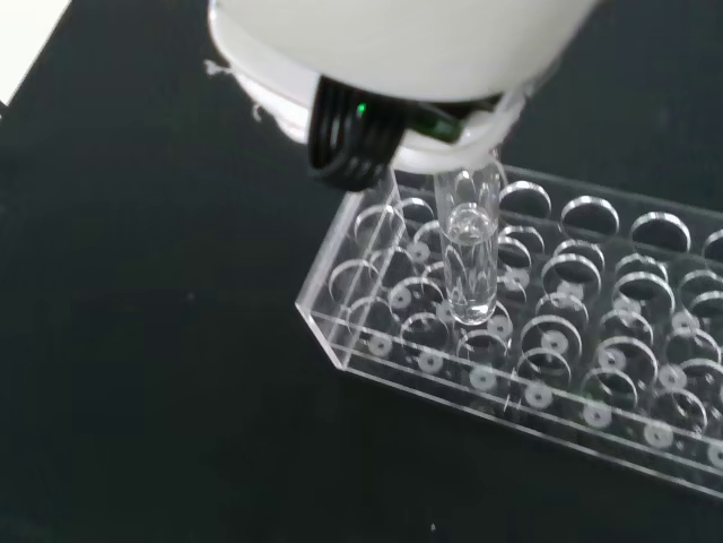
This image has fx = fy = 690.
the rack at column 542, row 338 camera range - 30 cm.
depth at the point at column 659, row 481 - 27 cm.
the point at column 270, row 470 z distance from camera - 30 cm.
